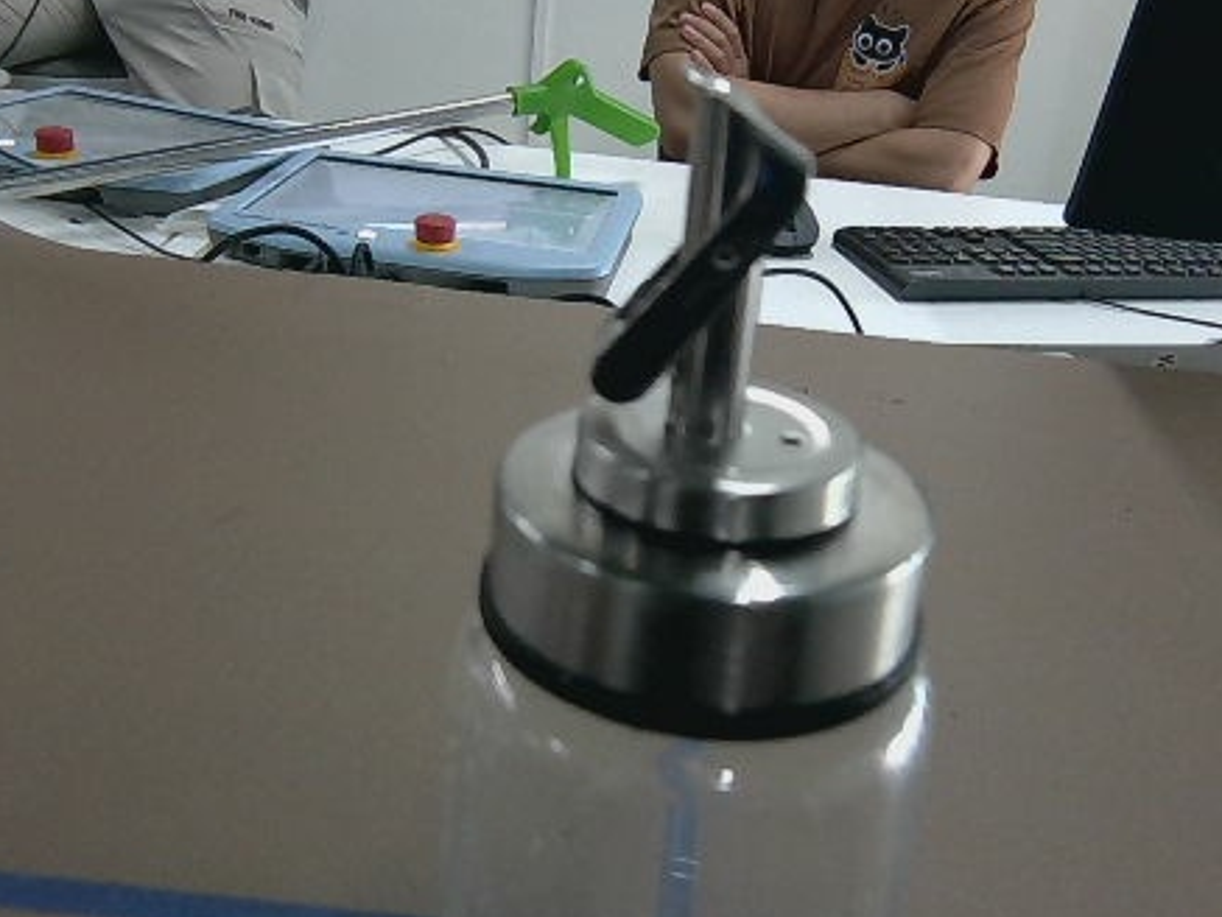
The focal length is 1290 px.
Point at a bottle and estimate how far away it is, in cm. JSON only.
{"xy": [686, 689], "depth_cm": 13.7}
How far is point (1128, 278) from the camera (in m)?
1.066
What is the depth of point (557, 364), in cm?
58.0
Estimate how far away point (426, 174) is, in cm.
108.1
